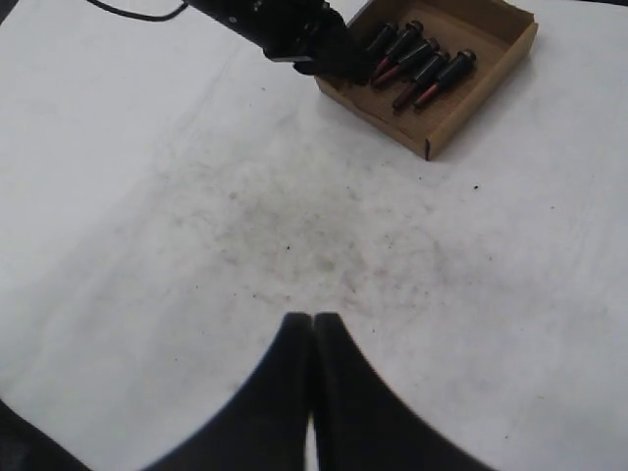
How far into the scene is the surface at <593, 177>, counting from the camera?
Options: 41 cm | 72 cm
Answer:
41 cm
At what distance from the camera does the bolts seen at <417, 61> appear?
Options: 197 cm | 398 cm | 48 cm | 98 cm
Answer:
48 cm
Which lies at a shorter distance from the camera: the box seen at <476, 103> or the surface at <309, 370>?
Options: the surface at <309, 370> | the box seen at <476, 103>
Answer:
the surface at <309, 370>
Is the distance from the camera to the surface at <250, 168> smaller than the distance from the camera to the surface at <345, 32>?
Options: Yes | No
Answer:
No
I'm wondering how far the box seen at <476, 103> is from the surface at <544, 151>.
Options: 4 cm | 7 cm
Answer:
7 cm
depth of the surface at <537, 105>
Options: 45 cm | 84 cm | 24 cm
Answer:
45 cm
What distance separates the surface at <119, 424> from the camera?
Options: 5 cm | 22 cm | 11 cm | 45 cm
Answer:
45 cm
